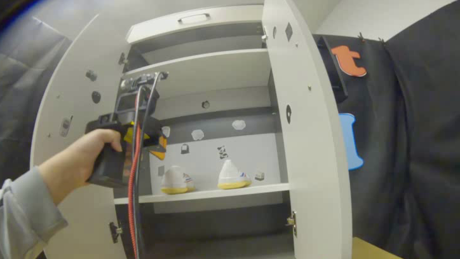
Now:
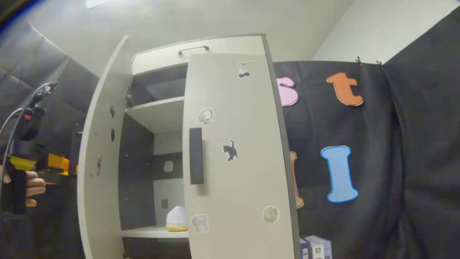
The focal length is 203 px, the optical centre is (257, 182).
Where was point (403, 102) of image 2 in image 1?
[406, 76]
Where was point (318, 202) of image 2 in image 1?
hidden
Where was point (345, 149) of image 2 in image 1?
[350, 117]
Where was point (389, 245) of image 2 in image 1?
[395, 219]
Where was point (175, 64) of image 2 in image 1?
[172, 30]
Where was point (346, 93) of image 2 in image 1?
[349, 65]
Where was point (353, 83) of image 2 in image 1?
[356, 56]
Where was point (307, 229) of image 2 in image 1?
hidden
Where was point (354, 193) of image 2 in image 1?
[360, 161]
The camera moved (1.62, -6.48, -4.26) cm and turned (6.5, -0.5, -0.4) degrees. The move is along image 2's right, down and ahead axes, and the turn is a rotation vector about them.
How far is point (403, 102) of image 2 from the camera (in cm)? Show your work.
In image 1: (406, 76)
Lens distortion: too large to triangulate
Depth ≈ 90.5 cm
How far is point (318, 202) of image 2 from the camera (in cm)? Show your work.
In image 1: hidden, so can't triangulate
Depth ≈ 96.1 cm
